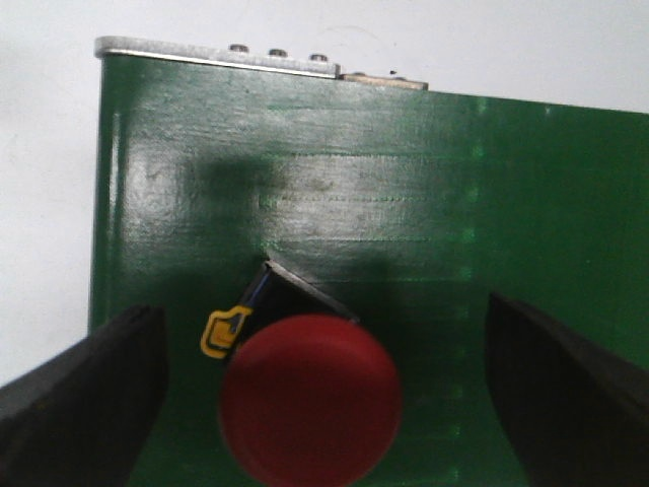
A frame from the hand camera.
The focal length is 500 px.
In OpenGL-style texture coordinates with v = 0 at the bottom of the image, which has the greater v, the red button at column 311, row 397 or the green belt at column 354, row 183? The green belt.
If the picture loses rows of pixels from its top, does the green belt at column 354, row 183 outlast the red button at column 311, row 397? No.
